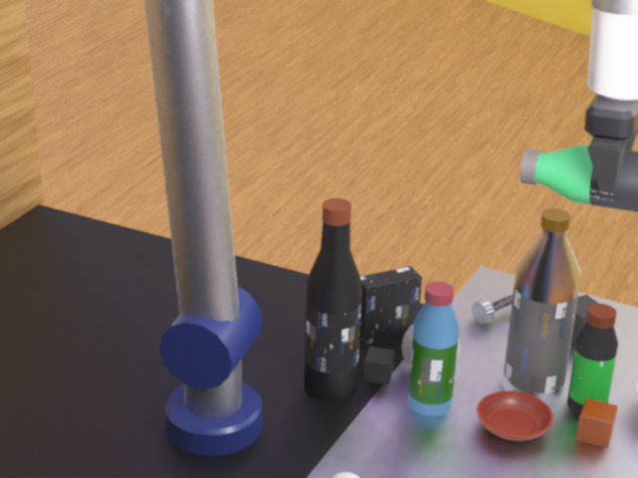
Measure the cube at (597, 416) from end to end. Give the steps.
True size ≈ 4.7 cm
Opposite edges: (591, 443), (602, 401)
Size in pixels = sqrt((602 - 591)^2 + (443 - 401)^2) = 43 px
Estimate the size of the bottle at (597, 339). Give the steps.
True size ≈ 10.5 cm
Opposite edges: (588, 398), (603, 304)
Size in pixels = sqrt((603 - 588)^2 + (398 - 304)^2) = 95 px
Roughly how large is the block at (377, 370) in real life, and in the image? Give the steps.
True size ≈ 3.9 cm
Opposite edges: (376, 383), (381, 348)
Size in pixels = sqrt((381 - 376)^2 + (383 - 348)^2) = 35 px
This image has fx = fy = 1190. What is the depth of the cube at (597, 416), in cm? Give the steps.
Distance from the camera = focal length * true size / size in pixels = 1190 * 4.7 / 43 = 130.1 cm
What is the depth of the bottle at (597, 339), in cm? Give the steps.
Distance from the camera = focal length * true size / size in pixels = 1190 * 10.5 / 95 = 131.5 cm
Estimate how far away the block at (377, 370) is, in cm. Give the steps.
Distance from the camera = focal length * true size / size in pixels = 1190 * 3.9 / 35 = 132.6 cm
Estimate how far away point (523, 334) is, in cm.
129.2
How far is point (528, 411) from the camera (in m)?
1.303
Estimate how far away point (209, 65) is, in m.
1.067
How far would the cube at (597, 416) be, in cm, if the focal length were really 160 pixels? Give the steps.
Distance from the camera = focal length * true size / size in pixels = 160 * 4.7 / 43 = 17.5 cm
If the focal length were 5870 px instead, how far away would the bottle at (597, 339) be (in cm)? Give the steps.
Distance from the camera = focal length * true size / size in pixels = 5870 * 10.5 / 95 = 648.8 cm
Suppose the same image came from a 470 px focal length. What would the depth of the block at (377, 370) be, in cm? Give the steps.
Distance from the camera = focal length * true size / size in pixels = 470 * 3.9 / 35 = 52.4 cm
